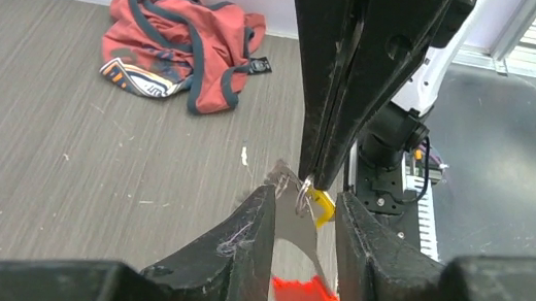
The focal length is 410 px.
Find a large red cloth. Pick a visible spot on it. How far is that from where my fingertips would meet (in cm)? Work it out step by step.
Where the fingertips would meet: at (303, 195), depth ≈ 14.9 cm
Large red cloth: at (170, 43), depth ≈ 65.6 cm
Forward = object depth - fingertip depth = 65.6 - 14.9 = 50.7 cm
Right of the fingertips ≈ -22.4 cm
Down from the fingertips ≈ -18.9 cm
Straight-line distance = √(forward² + right² + down²) = √(50.7² + (-22.4)² + (-18.9)²) = 58.6 cm
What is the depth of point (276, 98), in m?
0.677
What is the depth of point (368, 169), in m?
0.607
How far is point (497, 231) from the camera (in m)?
0.588
